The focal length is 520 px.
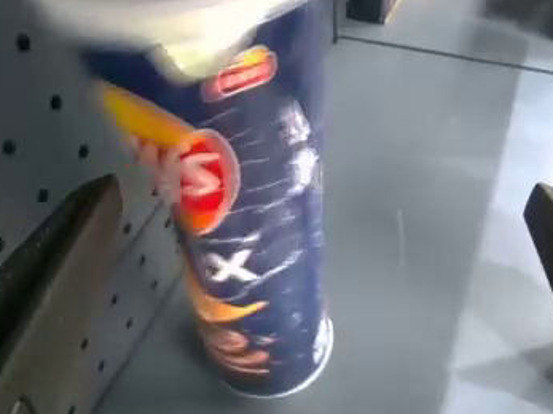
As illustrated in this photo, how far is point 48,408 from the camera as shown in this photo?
0.086 metres

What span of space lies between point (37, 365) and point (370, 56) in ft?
1.232

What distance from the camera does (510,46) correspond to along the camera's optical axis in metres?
0.405

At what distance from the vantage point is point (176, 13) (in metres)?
0.099

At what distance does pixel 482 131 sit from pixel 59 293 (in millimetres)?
327

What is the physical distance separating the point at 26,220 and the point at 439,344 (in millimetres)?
203

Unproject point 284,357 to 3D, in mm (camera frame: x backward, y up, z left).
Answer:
(-211, -61, -4)

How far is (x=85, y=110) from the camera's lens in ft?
0.662

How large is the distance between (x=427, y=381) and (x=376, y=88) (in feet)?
0.721

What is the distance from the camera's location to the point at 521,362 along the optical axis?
0.259 metres

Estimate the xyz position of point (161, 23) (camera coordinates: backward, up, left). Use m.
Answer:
(-0.098, 0.034, 0.021)

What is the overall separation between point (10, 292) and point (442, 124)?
32.8cm

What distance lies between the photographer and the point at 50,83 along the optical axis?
7.20 inches

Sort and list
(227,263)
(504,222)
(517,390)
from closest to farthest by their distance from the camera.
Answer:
(227,263) < (517,390) < (504,222)

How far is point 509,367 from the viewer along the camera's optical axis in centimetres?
25.8

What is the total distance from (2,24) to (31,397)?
12.5cm

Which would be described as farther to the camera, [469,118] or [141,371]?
[469,118]

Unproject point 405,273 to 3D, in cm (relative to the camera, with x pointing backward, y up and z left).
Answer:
(-29.9, -3.8, -7.4)

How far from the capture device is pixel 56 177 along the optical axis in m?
0.195

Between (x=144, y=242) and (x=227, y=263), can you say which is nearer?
(x=227, y=263)

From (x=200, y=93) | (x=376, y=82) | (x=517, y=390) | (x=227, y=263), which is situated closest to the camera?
(x=200, y=93)

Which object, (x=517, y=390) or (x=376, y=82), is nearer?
(x=517, y=390)

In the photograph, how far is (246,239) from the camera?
148mm
